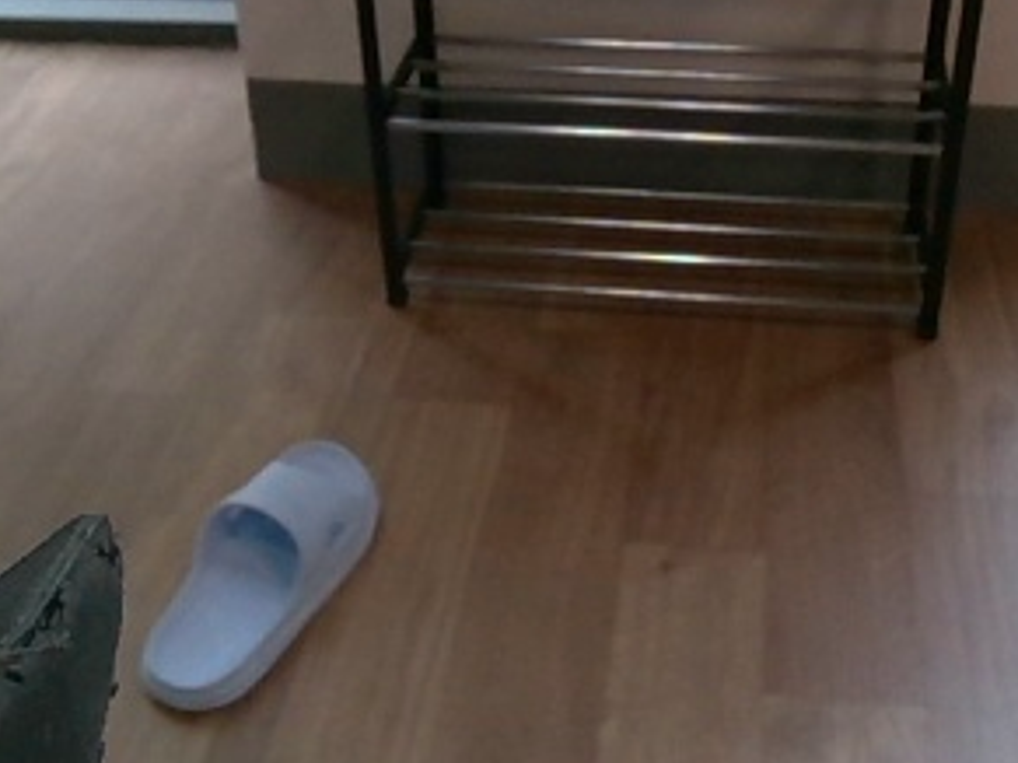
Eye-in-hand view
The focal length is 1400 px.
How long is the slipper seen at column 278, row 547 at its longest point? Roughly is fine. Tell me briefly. Lengthwise, the slipper seen at column 278, row 547 comes in at around 20 centimeters.
